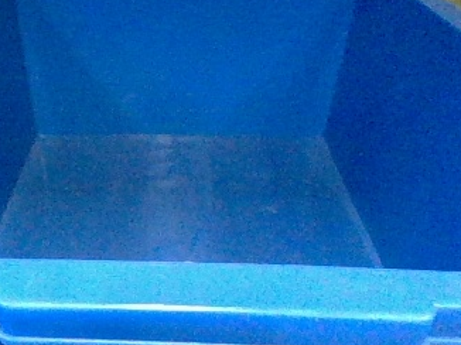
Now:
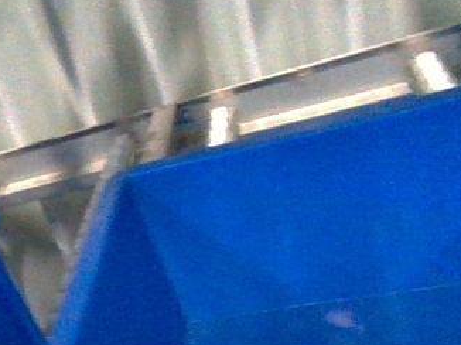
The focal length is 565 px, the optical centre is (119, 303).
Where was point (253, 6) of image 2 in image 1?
out of view
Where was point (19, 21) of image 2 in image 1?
out of view
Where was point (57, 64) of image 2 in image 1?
out of view
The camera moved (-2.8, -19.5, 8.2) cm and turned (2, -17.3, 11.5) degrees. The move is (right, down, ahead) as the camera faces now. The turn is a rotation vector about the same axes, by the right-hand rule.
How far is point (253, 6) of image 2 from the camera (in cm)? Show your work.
Same point in image 1: out of view, so can't triangulate
Depth by eye ≈ 79.9 cm
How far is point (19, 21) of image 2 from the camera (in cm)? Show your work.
Same point in image 1: out of view, so can't triangulate
Depth by eye ≈ 86.2 cm
